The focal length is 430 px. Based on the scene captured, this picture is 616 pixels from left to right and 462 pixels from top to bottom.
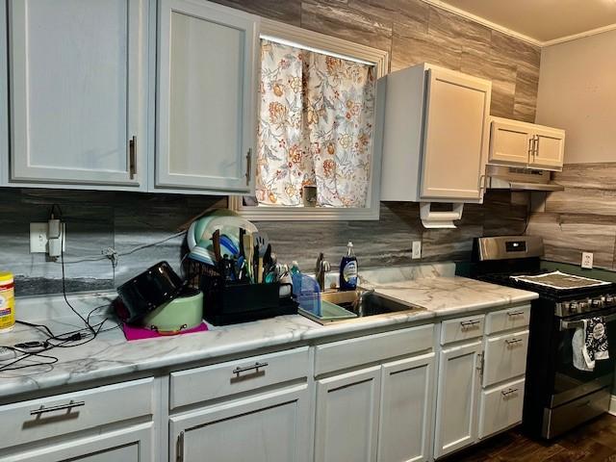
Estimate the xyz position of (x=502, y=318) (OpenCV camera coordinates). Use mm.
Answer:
(1071, 479, 2363)

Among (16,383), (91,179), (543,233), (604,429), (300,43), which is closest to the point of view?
(16,383)

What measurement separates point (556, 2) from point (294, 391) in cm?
278

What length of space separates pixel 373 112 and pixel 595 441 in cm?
243

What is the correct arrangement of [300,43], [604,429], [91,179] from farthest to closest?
[604,429]
[300,43]
[91,179]

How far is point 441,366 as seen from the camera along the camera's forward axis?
2.14 m

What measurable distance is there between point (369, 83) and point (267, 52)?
69cm

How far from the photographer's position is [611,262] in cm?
298

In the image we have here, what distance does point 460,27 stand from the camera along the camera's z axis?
114 inches

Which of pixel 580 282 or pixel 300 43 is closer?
pixel 300 43

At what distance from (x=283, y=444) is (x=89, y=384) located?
30.9 inches

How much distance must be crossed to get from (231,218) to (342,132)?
0.93 m

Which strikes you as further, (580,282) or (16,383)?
(580,282)

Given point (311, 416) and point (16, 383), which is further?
point (311, 416)

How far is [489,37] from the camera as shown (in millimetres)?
3064

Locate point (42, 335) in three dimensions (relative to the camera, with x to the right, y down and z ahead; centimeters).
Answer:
(-94, 37, 153)

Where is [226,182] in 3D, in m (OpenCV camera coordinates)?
(-0.33, -0.20, 1.76)

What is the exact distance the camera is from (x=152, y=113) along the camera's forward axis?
1587 millimetres

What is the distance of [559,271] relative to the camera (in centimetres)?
322

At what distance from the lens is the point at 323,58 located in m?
2.43

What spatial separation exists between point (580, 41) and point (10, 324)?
3874 mm

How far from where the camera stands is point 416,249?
2.85 m

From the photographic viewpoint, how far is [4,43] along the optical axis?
1.33m
